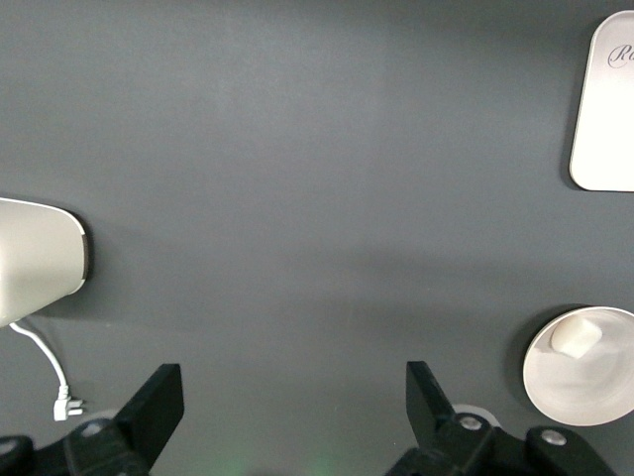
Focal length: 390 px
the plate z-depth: 0.607 m.
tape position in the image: Not in view.
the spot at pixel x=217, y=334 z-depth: 0.608 m.
